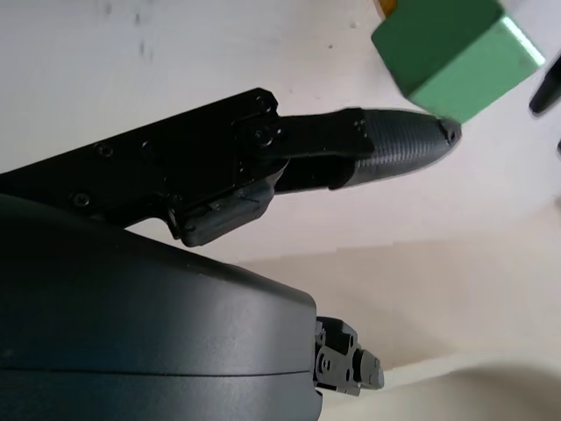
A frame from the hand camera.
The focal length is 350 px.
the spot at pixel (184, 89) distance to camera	11.8 in.
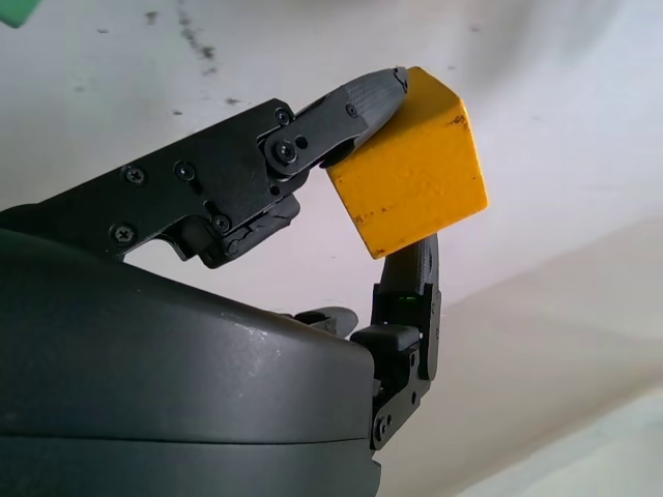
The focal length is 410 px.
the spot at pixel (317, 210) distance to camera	12.5 in.
